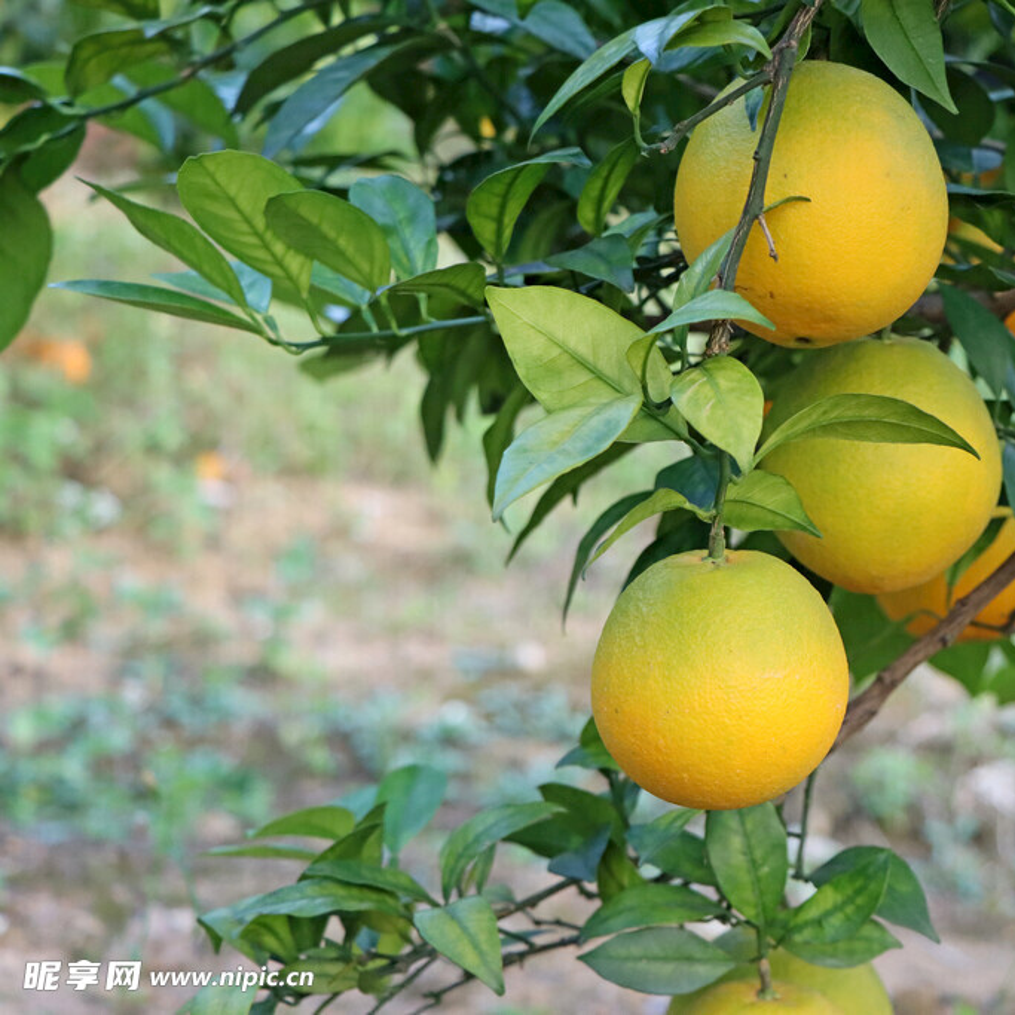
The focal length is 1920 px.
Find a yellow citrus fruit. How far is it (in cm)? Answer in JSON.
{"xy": [837, 216], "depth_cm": 51.1}
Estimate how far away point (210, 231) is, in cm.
59.3
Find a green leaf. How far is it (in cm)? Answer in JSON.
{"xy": [865, 424], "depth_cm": 50.5}
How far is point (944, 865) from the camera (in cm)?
189.2
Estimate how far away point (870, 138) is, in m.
0.518
